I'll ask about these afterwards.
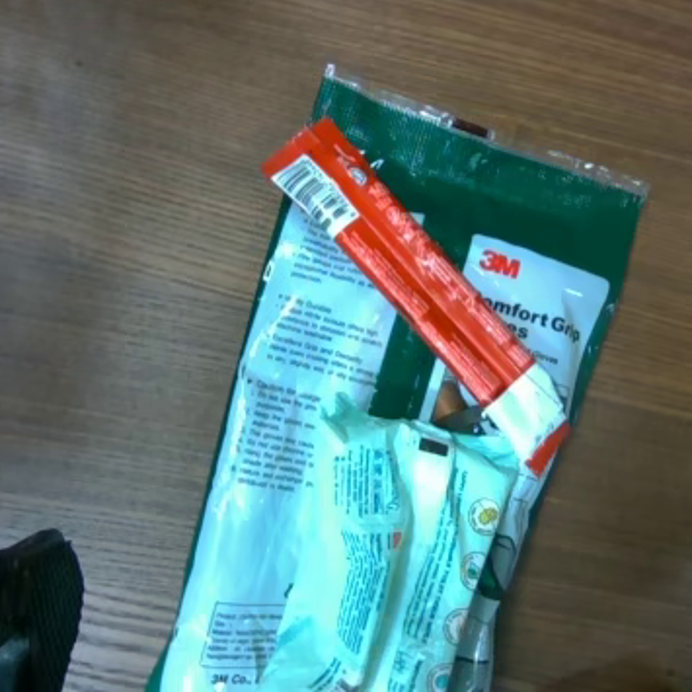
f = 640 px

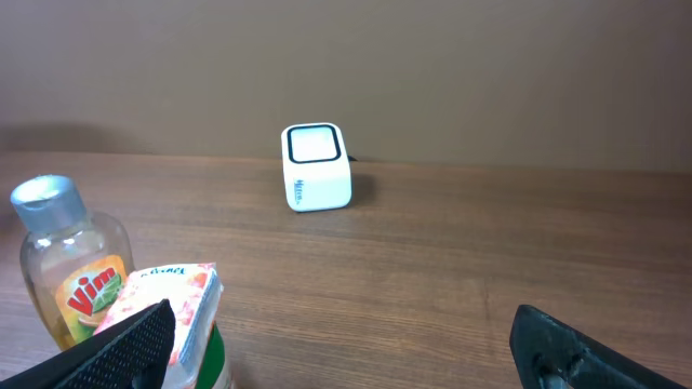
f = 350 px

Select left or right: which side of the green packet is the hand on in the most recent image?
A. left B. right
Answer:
B.
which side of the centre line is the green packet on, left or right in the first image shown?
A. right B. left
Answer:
A.
